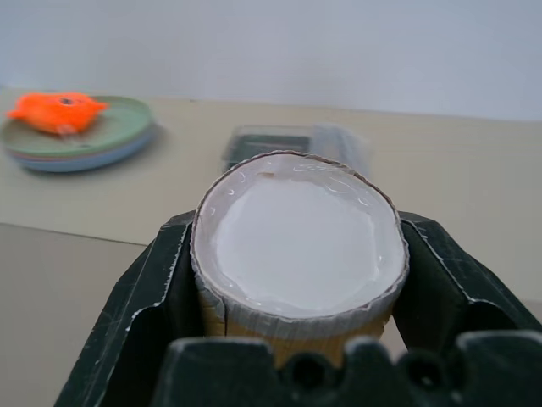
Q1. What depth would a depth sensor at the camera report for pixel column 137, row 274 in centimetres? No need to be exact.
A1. 6

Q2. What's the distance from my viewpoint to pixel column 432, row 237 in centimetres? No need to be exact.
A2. 7

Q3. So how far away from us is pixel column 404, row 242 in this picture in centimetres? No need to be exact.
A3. 7

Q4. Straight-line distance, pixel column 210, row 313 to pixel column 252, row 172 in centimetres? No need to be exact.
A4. 4

